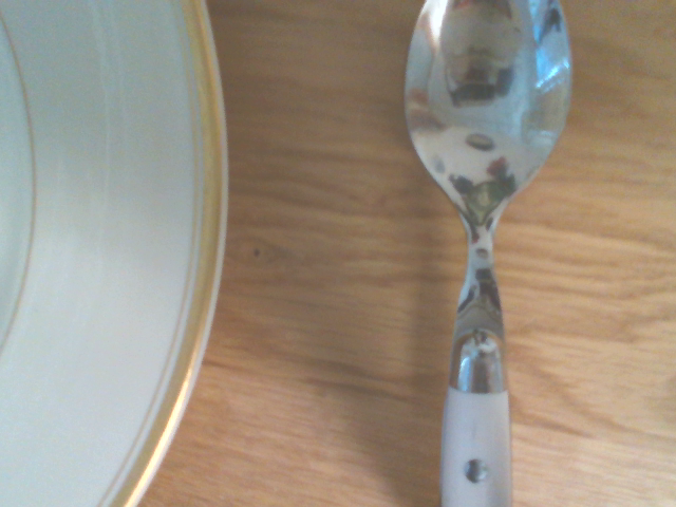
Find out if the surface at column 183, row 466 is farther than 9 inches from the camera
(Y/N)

N.

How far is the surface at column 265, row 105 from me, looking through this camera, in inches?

6.3 inches.

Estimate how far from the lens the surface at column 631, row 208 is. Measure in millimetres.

155 millimetres.

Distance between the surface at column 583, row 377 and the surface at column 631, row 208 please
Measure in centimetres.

4.3 centimetres.

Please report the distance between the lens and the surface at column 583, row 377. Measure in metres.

0.160 metres.

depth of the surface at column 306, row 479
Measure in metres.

0.167 metres.

